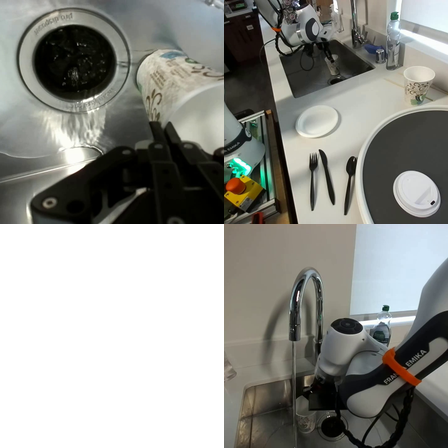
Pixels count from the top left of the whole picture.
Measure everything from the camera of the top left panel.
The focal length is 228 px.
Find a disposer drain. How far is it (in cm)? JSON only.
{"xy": [74, 62], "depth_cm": 25.7}
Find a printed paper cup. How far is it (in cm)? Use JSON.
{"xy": [184, 81], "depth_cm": 16.1}
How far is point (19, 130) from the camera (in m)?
0.28
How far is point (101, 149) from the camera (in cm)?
31.7
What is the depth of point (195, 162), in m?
0.11
